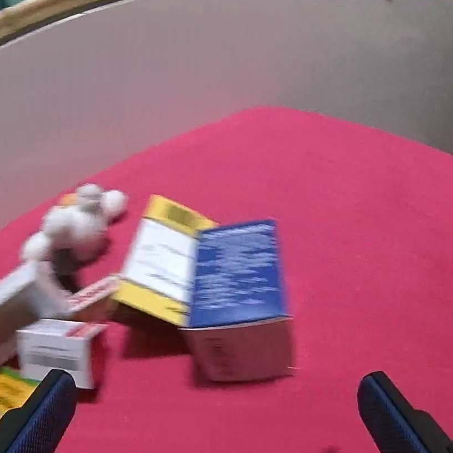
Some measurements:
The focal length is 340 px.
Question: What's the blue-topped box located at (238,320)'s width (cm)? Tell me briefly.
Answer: The span of the blue-topped box located at (238,320) from edge to edge is 4.8 cm.

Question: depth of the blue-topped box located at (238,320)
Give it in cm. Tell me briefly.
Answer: In camera coordinates, the blue-topped box located at (238,320) has a depth of 15.8 cm.

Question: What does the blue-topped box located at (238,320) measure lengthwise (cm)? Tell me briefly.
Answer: The physical length of the blue-topped box located at (238,320) comes to roughly 9.3 cm.

